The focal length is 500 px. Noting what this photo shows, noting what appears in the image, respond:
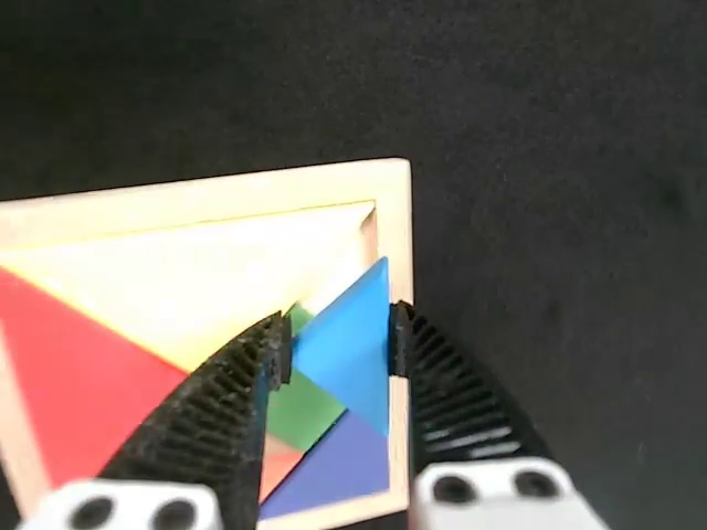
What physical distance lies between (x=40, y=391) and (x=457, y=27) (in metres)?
0.156

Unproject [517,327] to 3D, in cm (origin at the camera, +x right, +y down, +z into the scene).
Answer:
(6.1, 2.5, 18.2)

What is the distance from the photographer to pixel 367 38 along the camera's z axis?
134 mm

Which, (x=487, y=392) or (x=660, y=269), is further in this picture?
(x=660, y=269)

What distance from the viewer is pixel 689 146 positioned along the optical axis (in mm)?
175

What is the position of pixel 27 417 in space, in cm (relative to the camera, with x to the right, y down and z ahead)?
(-9.1, 4.6, 14.3)

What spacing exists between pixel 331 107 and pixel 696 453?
23.1cm

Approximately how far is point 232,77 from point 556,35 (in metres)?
0.096

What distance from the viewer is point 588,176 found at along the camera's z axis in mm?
169

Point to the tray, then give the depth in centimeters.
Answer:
(222, 186), 13.8 centimeters

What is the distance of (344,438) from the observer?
0.170 m

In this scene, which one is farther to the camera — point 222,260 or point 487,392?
point 222,260

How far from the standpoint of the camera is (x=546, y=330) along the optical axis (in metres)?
0.186

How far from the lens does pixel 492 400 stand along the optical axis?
9.6 cm

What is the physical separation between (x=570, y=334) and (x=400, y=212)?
0.287 feet

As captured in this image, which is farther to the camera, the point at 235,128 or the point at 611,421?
the point at 611,421

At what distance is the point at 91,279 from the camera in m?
0.137

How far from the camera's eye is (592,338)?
19.2 cm
